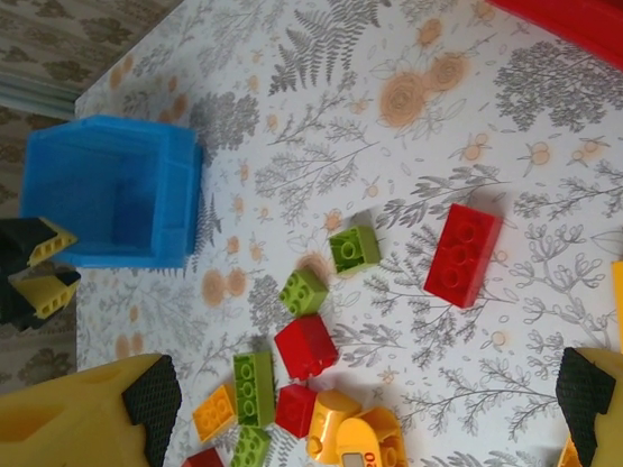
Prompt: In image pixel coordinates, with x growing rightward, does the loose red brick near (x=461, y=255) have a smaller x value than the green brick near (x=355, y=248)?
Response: No.

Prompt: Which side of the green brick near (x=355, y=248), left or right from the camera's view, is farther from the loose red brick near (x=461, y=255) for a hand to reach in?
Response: Left.

